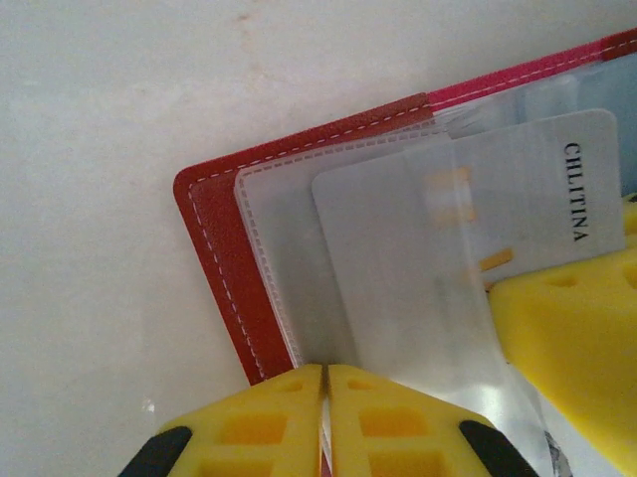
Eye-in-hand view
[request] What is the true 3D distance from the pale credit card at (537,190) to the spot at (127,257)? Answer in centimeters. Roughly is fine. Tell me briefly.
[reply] Straight line: 9 cm.
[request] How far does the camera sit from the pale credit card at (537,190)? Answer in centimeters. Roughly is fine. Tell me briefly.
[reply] Looks like 8 cm.
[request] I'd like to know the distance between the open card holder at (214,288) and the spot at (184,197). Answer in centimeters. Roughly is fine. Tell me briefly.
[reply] Around 2 cm, point to point.
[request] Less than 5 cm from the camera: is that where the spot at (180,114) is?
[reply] no
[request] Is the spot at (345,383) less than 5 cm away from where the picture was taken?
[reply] no
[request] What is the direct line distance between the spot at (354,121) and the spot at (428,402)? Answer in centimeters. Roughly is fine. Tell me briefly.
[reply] Around 6 cm.
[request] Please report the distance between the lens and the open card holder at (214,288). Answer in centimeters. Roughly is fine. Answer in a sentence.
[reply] It's about 9 cm away.
